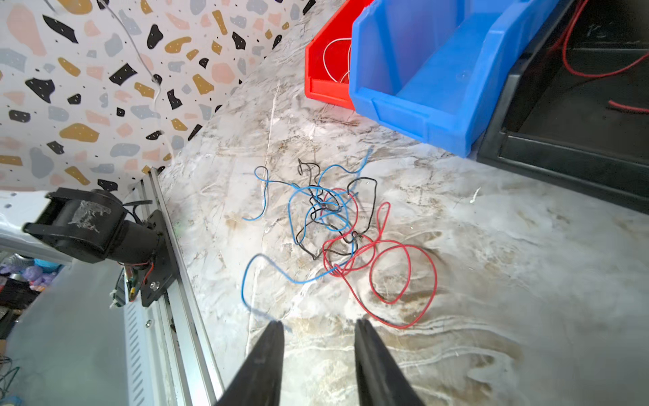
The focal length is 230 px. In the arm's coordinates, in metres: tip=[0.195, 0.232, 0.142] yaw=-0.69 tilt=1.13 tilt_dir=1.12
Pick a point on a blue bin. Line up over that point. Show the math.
Blue bin: pixel (436, 52)
Spot straight below the gripper: (392, 352)
Gap right in the image: about 0.125 m
Gap up in the image: about 0.338 m
Image right, in the arm's axes = (cos(yaw), sin(yaw)) = (cos(-0.69), sin(-0.69)) = (0.771, -0.637)
Image up, in the arm's axes = (-sin(yaw), cos(yaw)) = (0.637, 0.771)
Move = gap right * image right + gap up * image up = 0.125 * (0.771, -0.637) + 0.338 * (0.637, 0.771) = (0.312, 0.181) m
Target = tip + move = (0.195, 0.232) + (0.312, 0.181) = (0.507, 0.413) m
Distance to move = sqrt(0.312^2 + 0.181^2) = 0.361 m
Lined up already (within 0.02 m)? 0.361 >= 0.02, so no
